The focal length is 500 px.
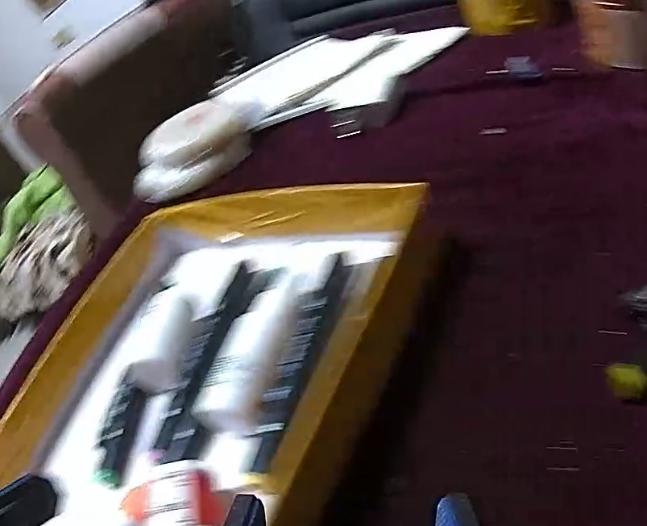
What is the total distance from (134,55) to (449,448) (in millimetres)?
1568

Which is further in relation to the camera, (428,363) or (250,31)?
(250,31)

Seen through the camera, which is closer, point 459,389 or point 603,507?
point 603,507

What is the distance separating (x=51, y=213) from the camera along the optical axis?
1996 mm

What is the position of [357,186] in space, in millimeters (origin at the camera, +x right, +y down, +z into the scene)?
(19, -45, 287)

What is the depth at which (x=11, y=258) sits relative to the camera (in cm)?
190.8

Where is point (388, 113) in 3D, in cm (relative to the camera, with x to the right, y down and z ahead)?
(5.5, -13.4, 42.3)

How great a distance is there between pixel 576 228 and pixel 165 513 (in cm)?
25.2

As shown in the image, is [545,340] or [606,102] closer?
[545,340]

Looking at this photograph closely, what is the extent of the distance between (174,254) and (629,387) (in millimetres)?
338

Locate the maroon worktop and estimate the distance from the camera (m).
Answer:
(622, 523), 0.136 m

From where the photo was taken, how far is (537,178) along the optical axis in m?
0.295

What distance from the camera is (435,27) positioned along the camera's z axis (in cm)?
60.4

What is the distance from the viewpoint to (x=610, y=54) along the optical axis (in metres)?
0.367

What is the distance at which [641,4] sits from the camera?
1.040 ft

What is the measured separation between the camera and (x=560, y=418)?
17.7 cm

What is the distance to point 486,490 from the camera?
0.168 metres

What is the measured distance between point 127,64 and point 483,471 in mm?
1558
